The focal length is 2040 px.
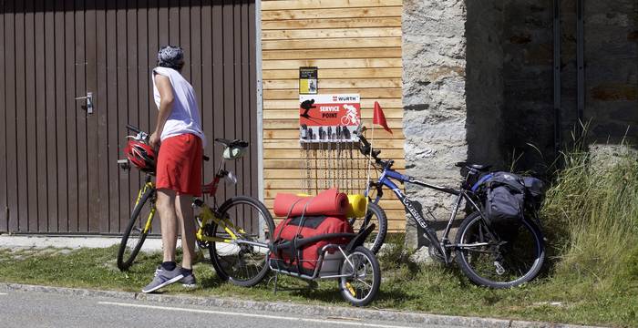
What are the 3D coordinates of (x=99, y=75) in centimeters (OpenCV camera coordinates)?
(-218, -88, 2029)

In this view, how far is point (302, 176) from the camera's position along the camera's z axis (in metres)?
19.0

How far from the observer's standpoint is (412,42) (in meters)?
17.4

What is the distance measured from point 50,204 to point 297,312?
6.84m

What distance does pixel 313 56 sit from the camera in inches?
742

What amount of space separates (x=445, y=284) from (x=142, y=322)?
10.1 feet

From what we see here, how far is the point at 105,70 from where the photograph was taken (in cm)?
2025

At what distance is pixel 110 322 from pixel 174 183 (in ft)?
6.67

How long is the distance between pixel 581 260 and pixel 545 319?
266 cm

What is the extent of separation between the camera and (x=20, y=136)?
68.1 feet

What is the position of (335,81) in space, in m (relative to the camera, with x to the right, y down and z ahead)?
(0.15, -0.76, 18.79)

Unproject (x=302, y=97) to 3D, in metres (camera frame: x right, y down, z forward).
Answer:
(-0.16, -0.62, 18.90)

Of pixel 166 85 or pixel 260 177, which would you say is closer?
pixel 166 85

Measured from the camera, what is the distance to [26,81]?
67.8 feet

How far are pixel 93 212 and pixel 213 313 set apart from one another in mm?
6494

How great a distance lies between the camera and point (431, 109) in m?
17.4

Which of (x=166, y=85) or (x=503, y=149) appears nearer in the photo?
(x=166, y=85)

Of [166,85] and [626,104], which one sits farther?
[626,104]

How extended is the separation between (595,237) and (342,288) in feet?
8.61

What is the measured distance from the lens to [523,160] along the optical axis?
19333mm

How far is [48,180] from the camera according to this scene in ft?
67.7
